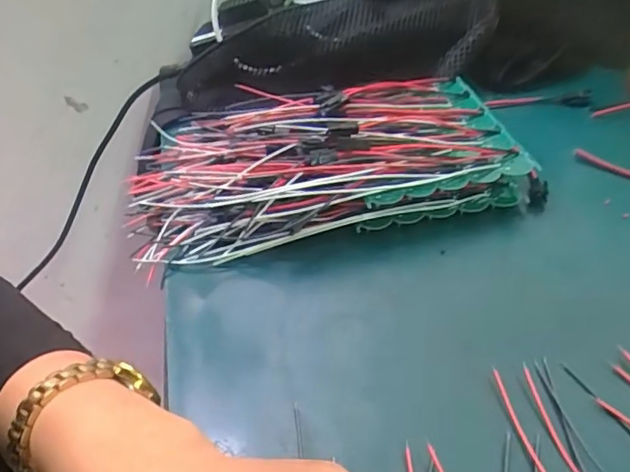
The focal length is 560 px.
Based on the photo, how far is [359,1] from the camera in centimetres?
41.0

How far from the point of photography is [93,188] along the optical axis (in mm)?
610

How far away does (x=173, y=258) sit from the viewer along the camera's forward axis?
0.32 m

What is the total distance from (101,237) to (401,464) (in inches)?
20.92

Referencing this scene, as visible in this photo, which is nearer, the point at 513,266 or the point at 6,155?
the point at 513,266

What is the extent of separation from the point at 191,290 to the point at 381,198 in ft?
0.38

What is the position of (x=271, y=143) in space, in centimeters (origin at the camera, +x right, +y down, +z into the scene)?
(-2.6, -5.5, 33.5)

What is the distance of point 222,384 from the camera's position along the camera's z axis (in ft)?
0.85

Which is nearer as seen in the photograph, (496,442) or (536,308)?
(496,442)

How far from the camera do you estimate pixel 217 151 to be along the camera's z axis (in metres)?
0.35

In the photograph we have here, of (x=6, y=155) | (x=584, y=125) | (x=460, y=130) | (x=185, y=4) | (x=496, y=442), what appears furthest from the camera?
(x=6, y=155)

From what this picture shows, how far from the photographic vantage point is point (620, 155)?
0.35m

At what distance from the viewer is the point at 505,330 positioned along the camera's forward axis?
0.870ft

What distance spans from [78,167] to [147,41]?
153mm

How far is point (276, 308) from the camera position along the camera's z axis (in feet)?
0.96

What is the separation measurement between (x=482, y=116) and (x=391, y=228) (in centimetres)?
9.4

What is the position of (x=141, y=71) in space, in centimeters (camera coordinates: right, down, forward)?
(-16.8, -16.0, 53.3)

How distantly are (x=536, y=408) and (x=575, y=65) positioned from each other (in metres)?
0.28

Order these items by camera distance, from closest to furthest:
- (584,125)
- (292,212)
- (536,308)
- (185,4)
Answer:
(536,308), (292,212), (584,125), (185,4)

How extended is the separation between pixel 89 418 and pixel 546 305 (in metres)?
0.21

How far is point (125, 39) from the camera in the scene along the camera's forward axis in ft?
1.67

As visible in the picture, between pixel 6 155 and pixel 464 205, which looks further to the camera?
pixel 6 155

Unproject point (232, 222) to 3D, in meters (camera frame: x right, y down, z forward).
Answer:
(-0.046, -0.007, 0.311)
